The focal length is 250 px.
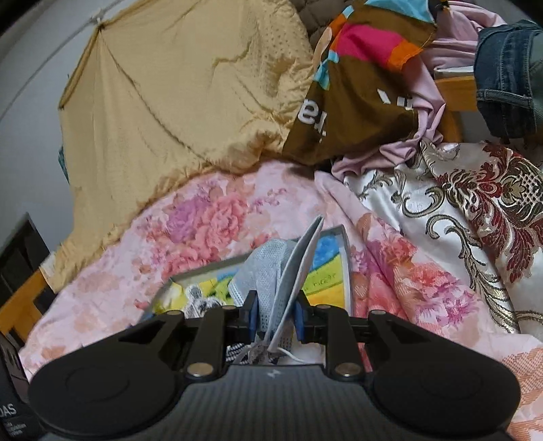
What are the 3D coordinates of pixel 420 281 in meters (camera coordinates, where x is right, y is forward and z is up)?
(0.136, 0.204, -0.044)

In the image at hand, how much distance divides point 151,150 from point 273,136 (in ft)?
1.498

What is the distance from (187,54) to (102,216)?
0.713m

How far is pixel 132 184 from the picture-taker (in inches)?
28.24

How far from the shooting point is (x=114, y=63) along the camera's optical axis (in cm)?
76.2

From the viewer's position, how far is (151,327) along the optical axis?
0.078 meters

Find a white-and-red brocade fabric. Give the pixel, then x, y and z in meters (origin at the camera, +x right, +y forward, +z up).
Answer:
(475,204), at (0.192, 0.182, 0.029)

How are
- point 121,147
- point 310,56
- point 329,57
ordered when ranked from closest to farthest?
1. point 329,57
2. point 310,56
3. point 121,147

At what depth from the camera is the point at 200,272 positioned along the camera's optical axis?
0.454 m

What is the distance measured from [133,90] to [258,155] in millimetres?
706

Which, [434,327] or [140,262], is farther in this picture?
[140,262]

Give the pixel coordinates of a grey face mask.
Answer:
(288, 271)

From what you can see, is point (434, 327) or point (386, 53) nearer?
point (434, 327)

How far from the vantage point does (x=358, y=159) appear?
1.371 ft

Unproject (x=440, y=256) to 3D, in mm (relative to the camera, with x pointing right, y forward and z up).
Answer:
(170, 218, -23)

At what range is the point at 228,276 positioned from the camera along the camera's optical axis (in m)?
0.425

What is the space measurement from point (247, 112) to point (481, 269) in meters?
0.759

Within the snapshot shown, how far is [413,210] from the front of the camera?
27.5 centimetres

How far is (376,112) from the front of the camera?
33.9 cm
